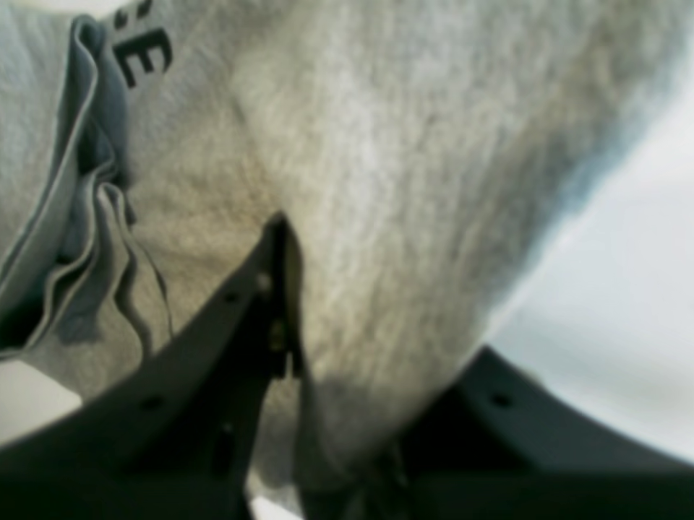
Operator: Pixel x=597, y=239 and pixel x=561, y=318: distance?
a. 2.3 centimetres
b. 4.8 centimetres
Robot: a
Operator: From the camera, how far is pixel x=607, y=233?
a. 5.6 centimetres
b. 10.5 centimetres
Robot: b
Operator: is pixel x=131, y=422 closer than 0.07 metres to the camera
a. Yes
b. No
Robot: a
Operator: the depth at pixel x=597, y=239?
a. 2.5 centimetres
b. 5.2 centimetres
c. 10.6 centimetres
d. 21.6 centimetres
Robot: c
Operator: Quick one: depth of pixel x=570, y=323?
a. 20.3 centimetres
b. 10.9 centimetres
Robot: b
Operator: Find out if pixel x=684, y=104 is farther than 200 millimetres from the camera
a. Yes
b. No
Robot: b
